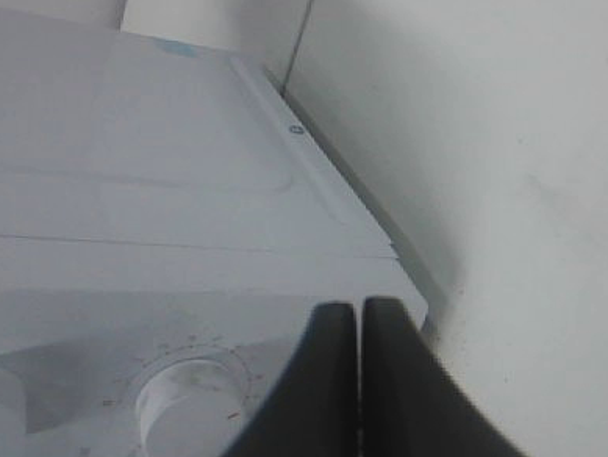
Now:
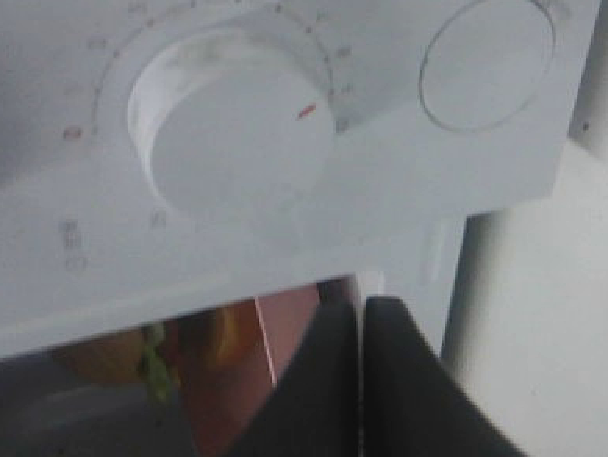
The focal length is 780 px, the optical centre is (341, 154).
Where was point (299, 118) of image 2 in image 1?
[228, 418]
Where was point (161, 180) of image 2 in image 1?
[150, 439]
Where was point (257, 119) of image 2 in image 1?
[208, 415]
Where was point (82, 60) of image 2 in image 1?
[127, 368]
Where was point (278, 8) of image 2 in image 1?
[232, 353]
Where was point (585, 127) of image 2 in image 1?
hidden
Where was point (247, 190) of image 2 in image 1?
[192, 450]
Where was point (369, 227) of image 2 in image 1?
out of view
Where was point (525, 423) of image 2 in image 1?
out of view
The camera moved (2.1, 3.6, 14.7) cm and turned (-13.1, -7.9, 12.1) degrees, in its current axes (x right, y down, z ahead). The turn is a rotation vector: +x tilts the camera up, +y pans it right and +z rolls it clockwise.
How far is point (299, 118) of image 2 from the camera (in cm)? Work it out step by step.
In image 1: (228, 418)
Lens distortion: small
With the camera's turn undone = (228, 418) rotated by (13.1, 7.9, -12.1) degrees = (375, 236)
Parallax in y = 236 - 118 = 118 px
Pixels from centre = 236 - 154 = 82 px
Depth = (focal length * move down - pixels from centre * move ahead) / parallax = (780 * 3.6 - 82 * 14.7) / 118 = (2808 - 1205.4) / 118 = 1602.6 / 118 = 13.6 cm
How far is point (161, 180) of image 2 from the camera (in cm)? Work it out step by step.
In image 1: (150, 439)
Lens distortion: small
With the camera's turn undone = (150, 439) rotated by (13.1, 7.9, -12.1) degrees = (309, 267)
Parallax in x = 309 - 161 = 148 px
Pixels from centre = 309 - 341 = -32 px
Depth = (focal length * move right - pixels from centre * move ahead) / parallax = (780 * 2.1 - (-32) * 14.7) / 148 = (1638 - (-470.4)) / 148 = 2108.4 / 148 = 14.2 cm
